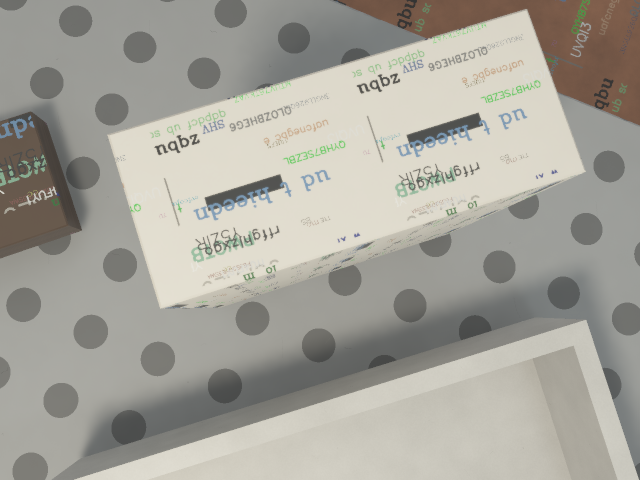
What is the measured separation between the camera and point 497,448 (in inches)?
16.68

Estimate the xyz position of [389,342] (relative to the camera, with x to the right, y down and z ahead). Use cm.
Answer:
(4.4, 6.6, 43.0)

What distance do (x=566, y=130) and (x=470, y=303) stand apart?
216 mm

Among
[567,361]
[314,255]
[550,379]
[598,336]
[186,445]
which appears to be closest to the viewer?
[314,255]

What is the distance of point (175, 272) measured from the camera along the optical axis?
22.3 centimetres

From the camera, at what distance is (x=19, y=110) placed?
0.433 meters

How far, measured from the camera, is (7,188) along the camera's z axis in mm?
400

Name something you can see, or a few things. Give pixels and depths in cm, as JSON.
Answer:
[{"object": "box", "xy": [344, 163], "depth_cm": 23.0}]

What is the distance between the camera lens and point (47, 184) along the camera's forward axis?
402mm

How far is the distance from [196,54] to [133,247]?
13.3 centimetres

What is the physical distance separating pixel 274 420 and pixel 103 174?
0.645 feet

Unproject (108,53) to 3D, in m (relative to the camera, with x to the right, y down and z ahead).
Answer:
(-0.138, -0.122, 0.440)

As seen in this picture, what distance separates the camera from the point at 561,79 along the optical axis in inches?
48.33

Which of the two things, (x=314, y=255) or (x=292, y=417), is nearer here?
(x=314, y=255)

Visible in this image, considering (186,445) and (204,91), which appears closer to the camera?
(186,445)

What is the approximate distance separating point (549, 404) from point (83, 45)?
378 millimetres

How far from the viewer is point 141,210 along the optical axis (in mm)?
225

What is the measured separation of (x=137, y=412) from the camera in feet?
1.373
